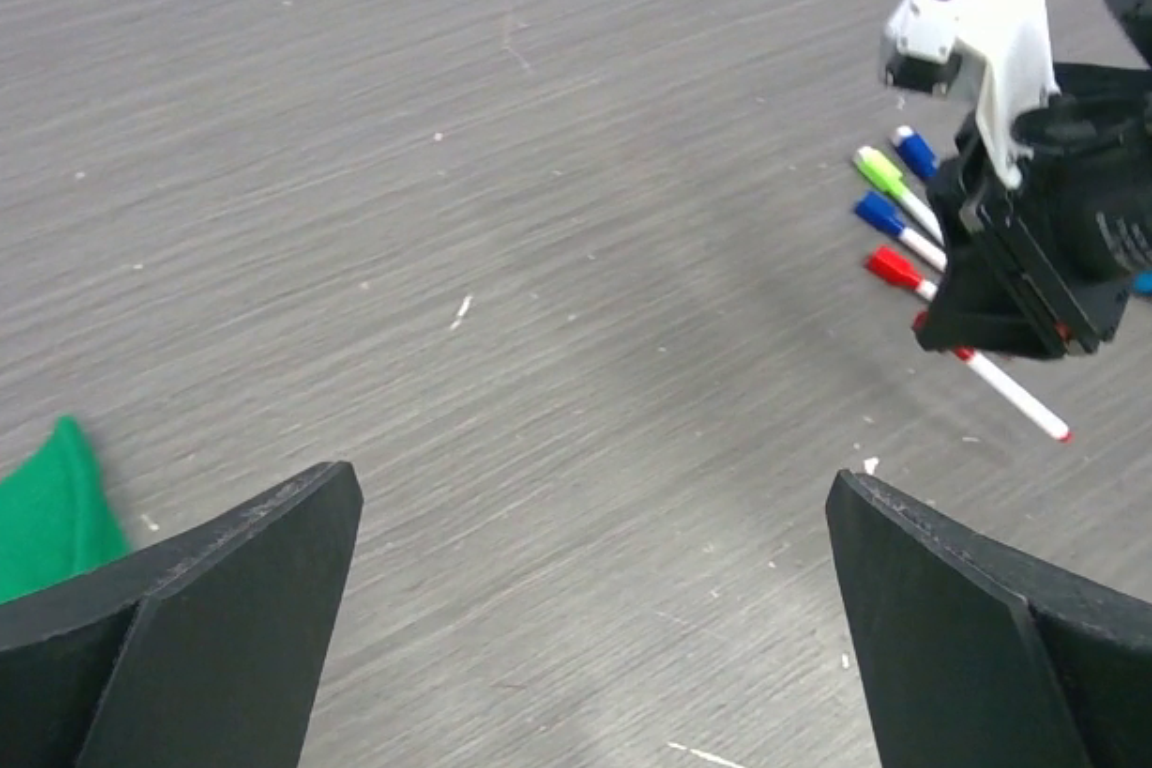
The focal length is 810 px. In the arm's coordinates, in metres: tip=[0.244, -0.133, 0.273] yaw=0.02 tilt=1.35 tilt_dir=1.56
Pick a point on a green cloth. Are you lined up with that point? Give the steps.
Green cloth: pixel (36, 532)
Spot straight below the gripper: (525, 680)
Error right in the picture ≈ -0.224 m
Error up in the picture ≈ 0.055 m
Picture right, in the arm's axes = (cos(yaw), sin(yaw)) = (cos(0.02), sin(0.02)) = (1.000, 0.020)
Picture up, in the arm's axes = (-sin(yaw), cos(yaw)) = (-0.020, 1.000)
Move = error right × picture right + error up × picture up = -0.224 × (1.000, 0.020) + 0.055 × (-0.020, 1.000) = (-0.225, 0.051) m
New position = tip + move = (0.244, -0.133) + (-0.225, 0.051) = (0.019, -0.082) m
Length of the move = √((-0.225)² + 0.051²) = 0.231 m
Lined up (within 0.02 m)? 0.231 ≥ 0.02, so no
